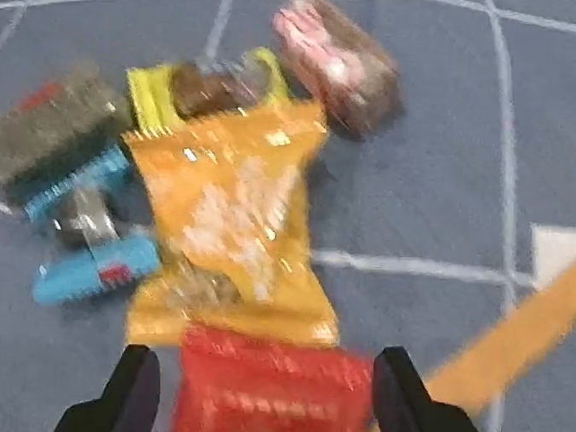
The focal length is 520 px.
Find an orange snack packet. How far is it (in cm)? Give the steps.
Position in the image: (228, 177)
Opposite edges: (230, 113), (232, 329)
Apparent size = sqrt((232 - 230)**2 + (329 - 113)**2) = 216 px
Physical size ~ 7.0 cm
Depth = focal length * physical size / apparent size = 520 * 7.0 / 216 = 16.9 cm
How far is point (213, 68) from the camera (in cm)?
18.5
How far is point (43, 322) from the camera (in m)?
0.18
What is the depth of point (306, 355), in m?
0.15
